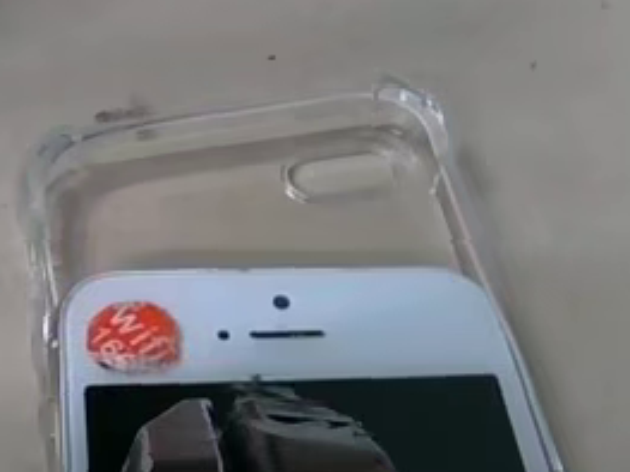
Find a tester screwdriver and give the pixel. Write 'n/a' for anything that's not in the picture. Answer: n/a
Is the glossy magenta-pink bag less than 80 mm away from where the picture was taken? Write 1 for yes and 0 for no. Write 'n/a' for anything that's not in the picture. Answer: n/a
